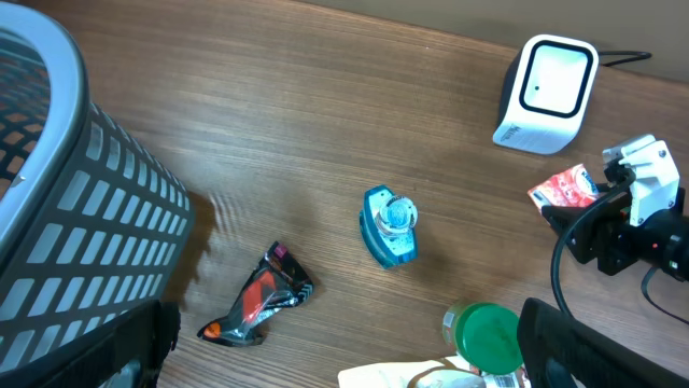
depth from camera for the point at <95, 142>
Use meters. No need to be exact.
0.23 m or so.
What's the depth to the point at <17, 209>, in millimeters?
Estimated at 177 mm.
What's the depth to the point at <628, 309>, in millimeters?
Somewhere near 423 mm.
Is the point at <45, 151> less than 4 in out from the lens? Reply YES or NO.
NO
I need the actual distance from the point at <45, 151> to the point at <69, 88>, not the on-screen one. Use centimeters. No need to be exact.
My estimate is 4 cm.
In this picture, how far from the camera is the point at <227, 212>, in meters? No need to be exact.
0.46 m, roughly.
